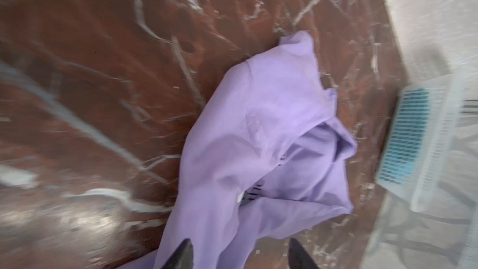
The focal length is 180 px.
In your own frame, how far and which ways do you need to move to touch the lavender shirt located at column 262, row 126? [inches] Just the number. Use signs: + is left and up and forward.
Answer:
[-1.0, +0.7, +4.9]
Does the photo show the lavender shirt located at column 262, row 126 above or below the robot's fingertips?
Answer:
above
